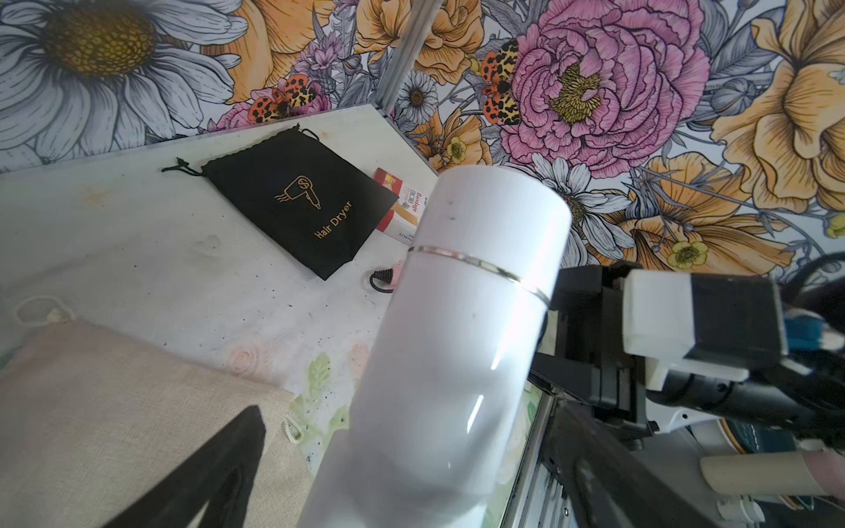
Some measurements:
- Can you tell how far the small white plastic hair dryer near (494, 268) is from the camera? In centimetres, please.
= 9.8
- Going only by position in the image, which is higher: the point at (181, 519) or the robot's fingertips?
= the robot's fingertips
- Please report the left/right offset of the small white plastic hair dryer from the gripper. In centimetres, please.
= right by 2.7
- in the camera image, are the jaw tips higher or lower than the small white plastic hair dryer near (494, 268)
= lower
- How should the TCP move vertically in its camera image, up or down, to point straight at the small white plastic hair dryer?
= up
